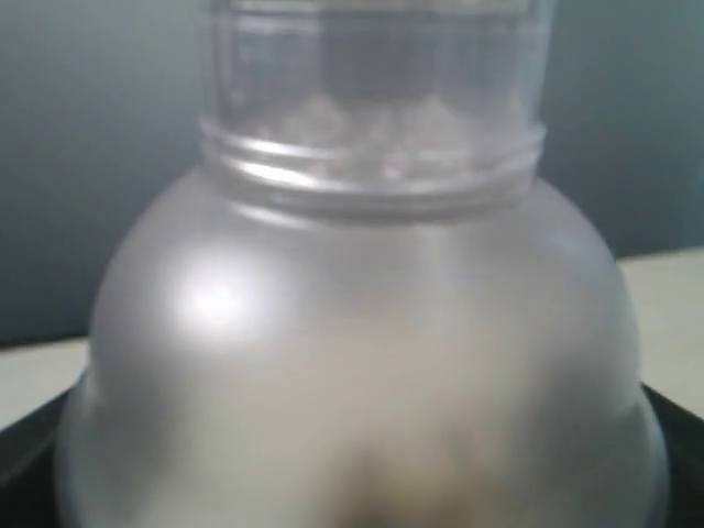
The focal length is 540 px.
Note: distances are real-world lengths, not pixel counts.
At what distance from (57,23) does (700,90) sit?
1103mm

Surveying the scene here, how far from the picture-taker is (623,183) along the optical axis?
1.08 metres

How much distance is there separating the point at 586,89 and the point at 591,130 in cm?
7.9

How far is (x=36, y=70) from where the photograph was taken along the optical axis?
0.77 m

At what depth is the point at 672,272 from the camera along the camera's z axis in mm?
715

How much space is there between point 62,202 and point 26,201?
0.163 ft

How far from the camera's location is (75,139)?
82.3 cm

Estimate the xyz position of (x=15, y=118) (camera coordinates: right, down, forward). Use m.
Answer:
(-0.486, -0.176, 0.796)

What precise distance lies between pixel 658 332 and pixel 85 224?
824mm

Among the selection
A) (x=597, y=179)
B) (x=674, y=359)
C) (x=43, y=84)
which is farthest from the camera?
(x=597, y=179)

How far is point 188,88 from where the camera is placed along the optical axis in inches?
32.24

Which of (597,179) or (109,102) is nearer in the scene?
(109,102)

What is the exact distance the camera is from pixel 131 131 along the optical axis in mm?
831

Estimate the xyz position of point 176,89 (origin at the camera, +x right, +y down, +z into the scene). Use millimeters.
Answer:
(-260, -224, 816)

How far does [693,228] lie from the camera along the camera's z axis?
46.72 inches

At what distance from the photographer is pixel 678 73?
1.00m

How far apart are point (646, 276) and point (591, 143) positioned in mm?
389

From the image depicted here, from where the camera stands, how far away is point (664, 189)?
3.665 ft

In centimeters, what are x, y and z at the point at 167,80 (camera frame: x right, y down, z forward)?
(-27.1, -23.5, 80.9)

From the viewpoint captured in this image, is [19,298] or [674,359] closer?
[674,359]

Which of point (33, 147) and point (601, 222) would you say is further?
point (601, 222)

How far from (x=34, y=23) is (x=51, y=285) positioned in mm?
412

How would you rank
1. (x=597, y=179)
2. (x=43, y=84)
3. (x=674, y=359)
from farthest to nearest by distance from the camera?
(x=597, y=179) > (x=43, y=84) > (x=674, y=359)
